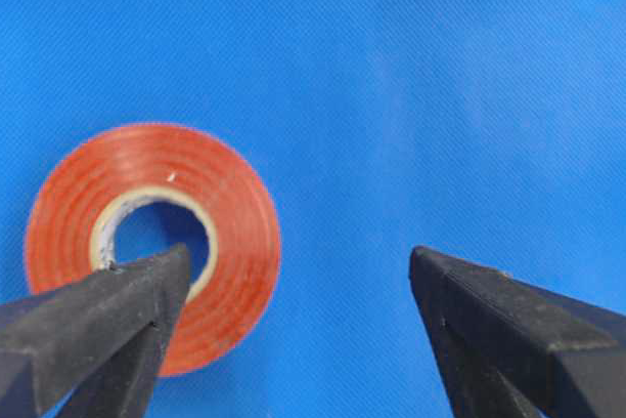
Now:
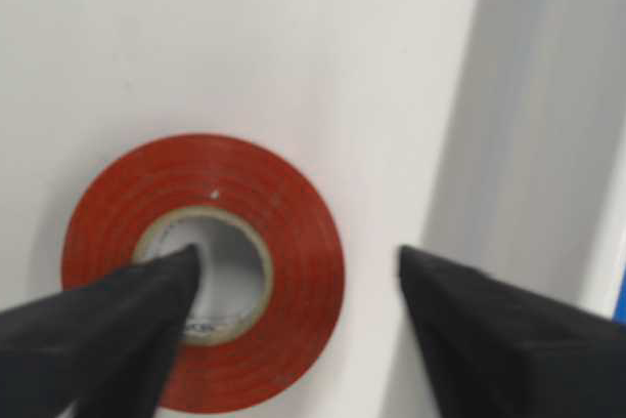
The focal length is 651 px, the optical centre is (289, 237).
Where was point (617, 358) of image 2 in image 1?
on the gripper
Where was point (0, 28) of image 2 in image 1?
out of view
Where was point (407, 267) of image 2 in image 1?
on the gripper
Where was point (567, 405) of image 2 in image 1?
on the gripper
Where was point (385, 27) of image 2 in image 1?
out of view
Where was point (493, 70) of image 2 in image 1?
out of view
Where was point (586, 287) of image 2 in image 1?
out of view
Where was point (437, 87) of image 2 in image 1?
out of view
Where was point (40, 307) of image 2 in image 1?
on the gripper
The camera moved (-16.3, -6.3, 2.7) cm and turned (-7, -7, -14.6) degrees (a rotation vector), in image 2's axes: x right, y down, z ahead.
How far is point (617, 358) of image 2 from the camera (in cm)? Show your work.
Same point in image 1: it moves with the camera, so can't triangulate
Depth ≈ 9.0 cm
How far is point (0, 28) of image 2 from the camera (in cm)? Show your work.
Same point in image 1: out of view, so can't triangulate
Depth ≈ 18.5 cm
